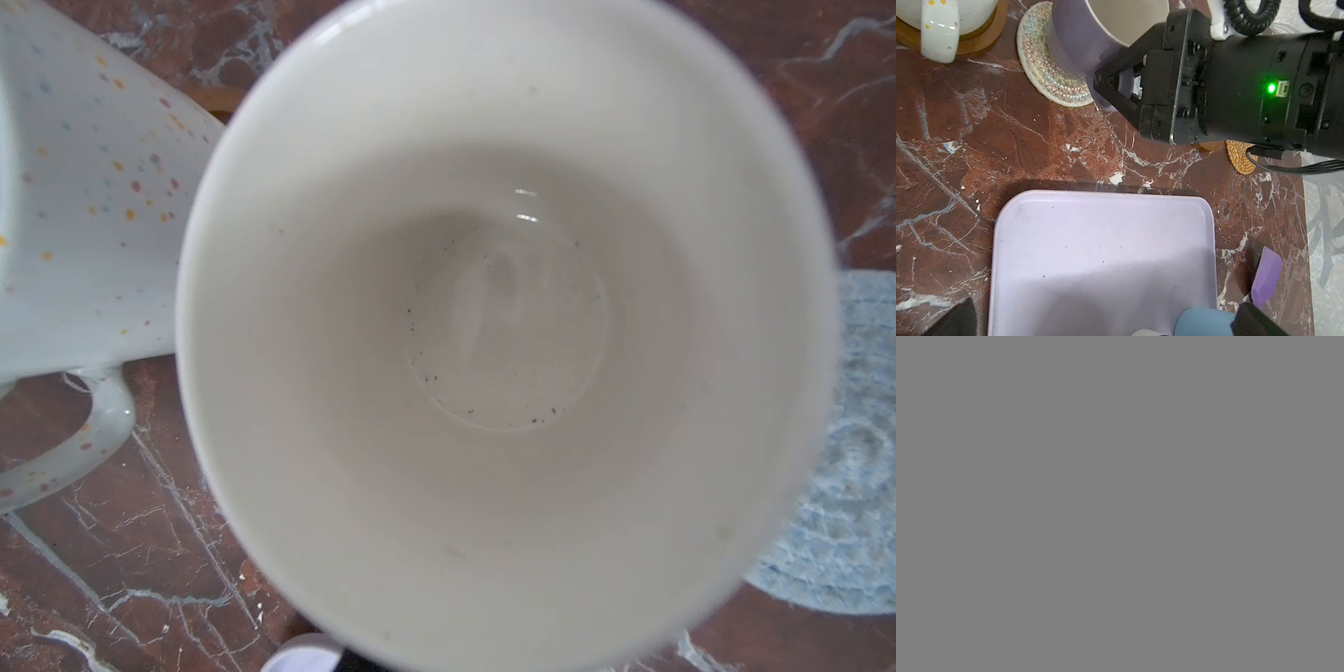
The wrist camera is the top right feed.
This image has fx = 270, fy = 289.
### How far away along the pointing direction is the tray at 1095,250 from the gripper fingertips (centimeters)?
approximately 15.8 centimeters

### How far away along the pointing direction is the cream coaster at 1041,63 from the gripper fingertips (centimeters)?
approximately 22.3 centimeters

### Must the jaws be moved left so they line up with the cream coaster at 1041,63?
yep

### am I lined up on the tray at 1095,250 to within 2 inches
nope

